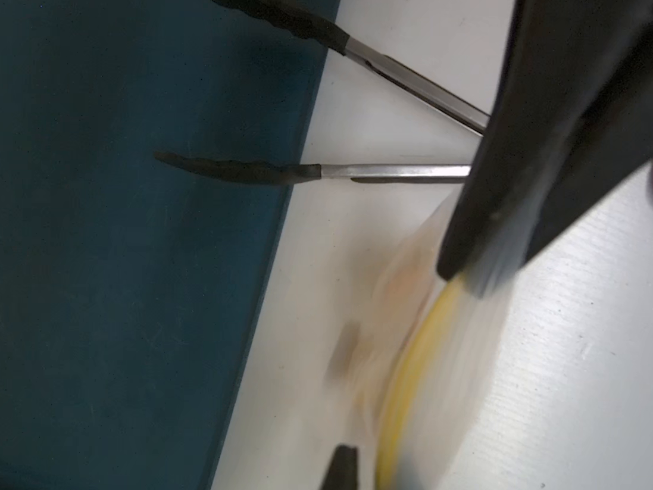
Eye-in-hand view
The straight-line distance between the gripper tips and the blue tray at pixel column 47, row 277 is 26.6 cm.
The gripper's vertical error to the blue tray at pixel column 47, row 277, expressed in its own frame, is 4.8 cm down.
